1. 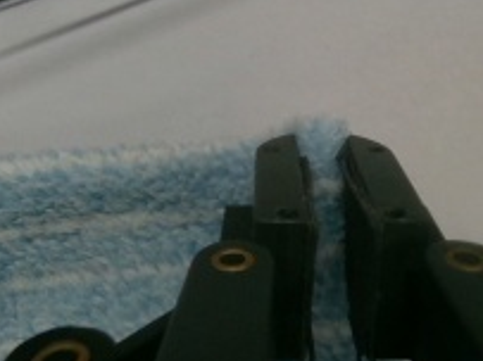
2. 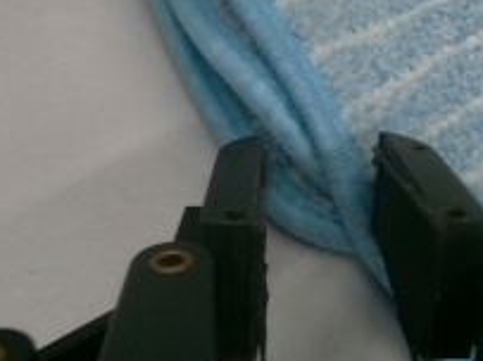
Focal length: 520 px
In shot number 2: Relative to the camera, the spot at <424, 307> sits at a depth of 7.7 cm.
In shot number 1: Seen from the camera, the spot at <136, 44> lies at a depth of 19.0 cm.
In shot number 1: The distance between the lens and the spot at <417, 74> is 19.2 cm.
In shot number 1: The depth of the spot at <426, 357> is 7.0 cm.
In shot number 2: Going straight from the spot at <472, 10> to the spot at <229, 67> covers 7.6 cm.
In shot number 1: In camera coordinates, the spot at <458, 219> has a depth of 16.8 cm.
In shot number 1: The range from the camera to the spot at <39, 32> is 19.0 cm.
